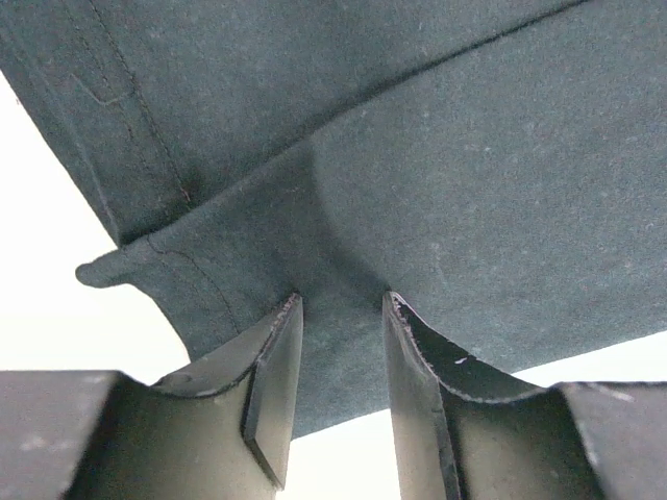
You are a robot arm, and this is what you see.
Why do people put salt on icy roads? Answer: Salt lowers the freezing point of water, which helps the ice melt.
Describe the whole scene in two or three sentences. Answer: A dark grey cloth with visible seams and a fold across it lies on a bright white surface. Two dark gripper fingers reach in from the bottom of the view, with their tips over the fabric.
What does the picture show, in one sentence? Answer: A close-up of a gripper's two fingers over a folded, dark grey piece of fabric on a white surface.
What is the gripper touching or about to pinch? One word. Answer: Cloth
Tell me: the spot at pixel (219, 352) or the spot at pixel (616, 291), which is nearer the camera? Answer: The spot at pixel (219, 352).
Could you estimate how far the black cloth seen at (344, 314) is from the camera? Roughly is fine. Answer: About 6 in.
